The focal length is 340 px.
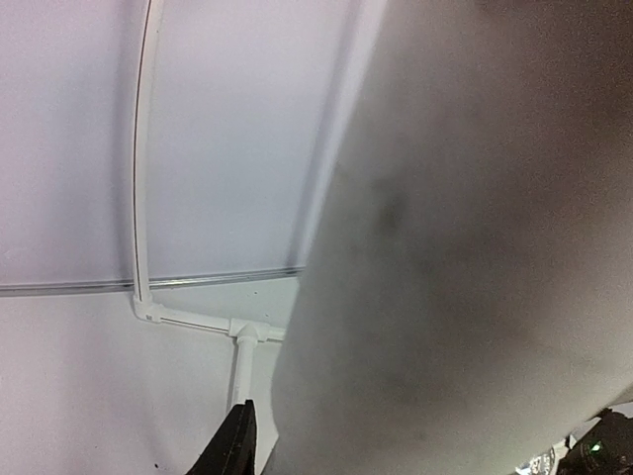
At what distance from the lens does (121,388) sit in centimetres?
38.8

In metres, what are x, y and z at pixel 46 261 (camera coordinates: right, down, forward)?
(-0.494, 0.057, 0.503)

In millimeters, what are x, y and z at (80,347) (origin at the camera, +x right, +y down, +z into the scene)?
(-348, 178, 413)

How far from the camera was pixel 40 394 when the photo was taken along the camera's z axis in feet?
1.073

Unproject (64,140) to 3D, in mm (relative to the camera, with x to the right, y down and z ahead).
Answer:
(-376, -141, 414)

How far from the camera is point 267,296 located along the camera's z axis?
2.040 ft

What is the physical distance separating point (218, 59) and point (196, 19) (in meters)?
0.075

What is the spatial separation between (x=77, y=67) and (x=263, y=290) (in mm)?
502

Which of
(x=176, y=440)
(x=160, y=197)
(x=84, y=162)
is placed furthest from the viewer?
(x=160, y=197)

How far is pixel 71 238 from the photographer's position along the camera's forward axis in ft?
1.661

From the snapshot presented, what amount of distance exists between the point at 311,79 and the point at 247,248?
0.362 m

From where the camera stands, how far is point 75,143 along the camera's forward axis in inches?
16.79

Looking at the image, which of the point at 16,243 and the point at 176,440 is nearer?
the point at 176,440

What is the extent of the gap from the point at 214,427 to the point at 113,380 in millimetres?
161

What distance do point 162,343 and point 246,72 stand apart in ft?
1.474

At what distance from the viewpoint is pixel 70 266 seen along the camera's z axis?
52.2cm

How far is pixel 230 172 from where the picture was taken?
1.914 feet

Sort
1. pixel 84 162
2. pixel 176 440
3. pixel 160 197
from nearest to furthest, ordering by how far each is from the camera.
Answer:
pixel 176 440
pixel 84 162
pixel 160 197

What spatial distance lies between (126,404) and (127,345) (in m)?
0.101

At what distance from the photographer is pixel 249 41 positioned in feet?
1.523

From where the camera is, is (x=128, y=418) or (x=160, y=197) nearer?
(x=128, y=418)

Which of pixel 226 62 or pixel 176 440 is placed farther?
pixel 226 62

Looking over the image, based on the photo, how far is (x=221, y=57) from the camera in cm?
46.3
